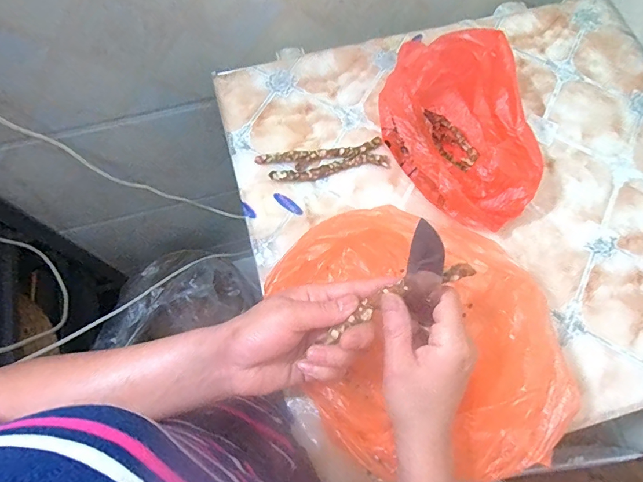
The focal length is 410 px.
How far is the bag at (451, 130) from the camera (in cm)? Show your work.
Opposite edges: (471, 28), (471, 227)
Physical span ≈ 21.3 cm
Apparent span = 227 − 28 = 199 px
Depth = focal length × physical span ÷ apparent span = 410 × 21.3 ÷ 199 = 43.9 cm
